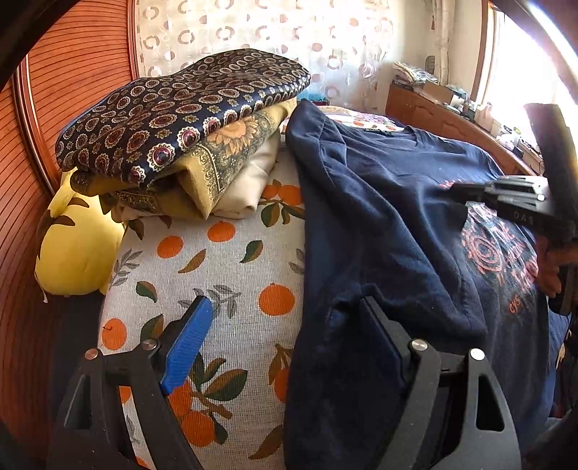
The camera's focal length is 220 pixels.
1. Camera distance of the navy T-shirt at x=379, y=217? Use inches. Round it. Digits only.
6
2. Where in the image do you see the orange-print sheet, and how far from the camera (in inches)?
x=231, y=268, 6 inches
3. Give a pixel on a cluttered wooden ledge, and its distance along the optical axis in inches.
x=451, y=116, 42 inches
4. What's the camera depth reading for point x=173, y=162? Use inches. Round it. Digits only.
4
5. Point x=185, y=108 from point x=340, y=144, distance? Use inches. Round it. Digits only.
6
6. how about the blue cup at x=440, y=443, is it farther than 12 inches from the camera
No blue cup in view
